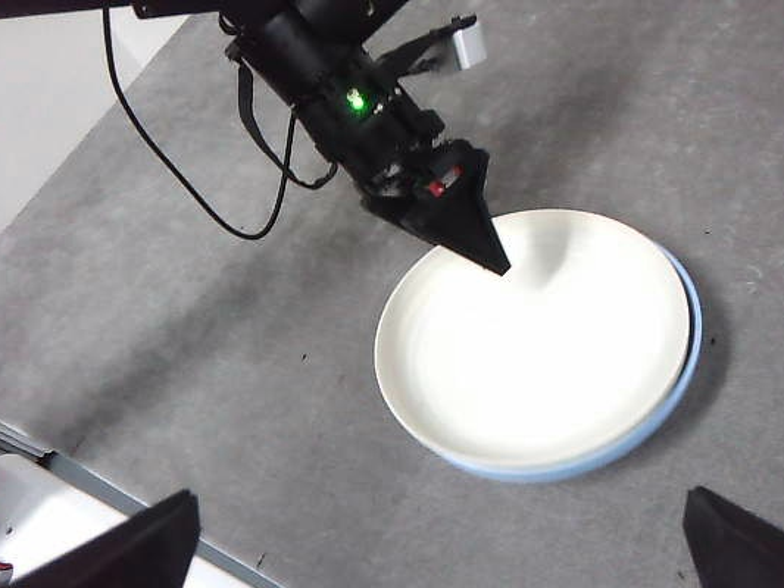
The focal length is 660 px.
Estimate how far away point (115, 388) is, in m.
0.572
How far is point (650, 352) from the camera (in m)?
0.414
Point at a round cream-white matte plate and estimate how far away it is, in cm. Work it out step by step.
Location: (525, 368)
Endpoints: (391, 411), (674, 270)
Span in the image = sqrt((674 - 391)^2 + (411 - 270)^2) = 316 px
Real span ≈ 20.1 cm
Depth = focal length * real span / span in the image = 660 * 20.1 / 316 = 42.0 cm
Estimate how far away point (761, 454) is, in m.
0.379
